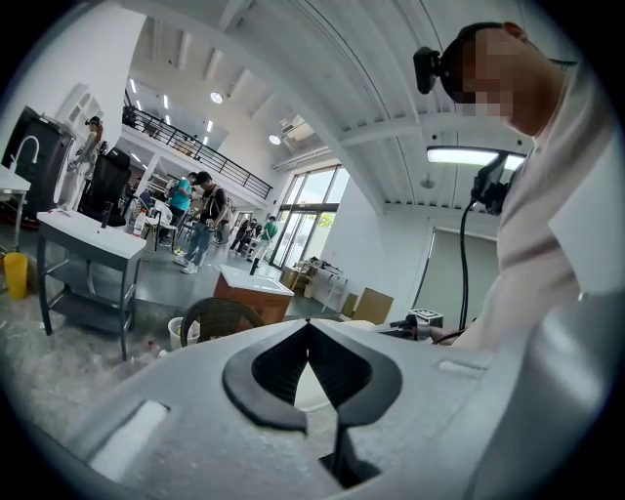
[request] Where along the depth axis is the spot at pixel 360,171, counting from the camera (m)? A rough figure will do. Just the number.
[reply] 2.2
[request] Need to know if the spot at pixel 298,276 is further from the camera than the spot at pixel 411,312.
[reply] Yep
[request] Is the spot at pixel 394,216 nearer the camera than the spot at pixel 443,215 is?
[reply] Nope
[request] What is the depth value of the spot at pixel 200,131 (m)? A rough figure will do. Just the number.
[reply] 5.0
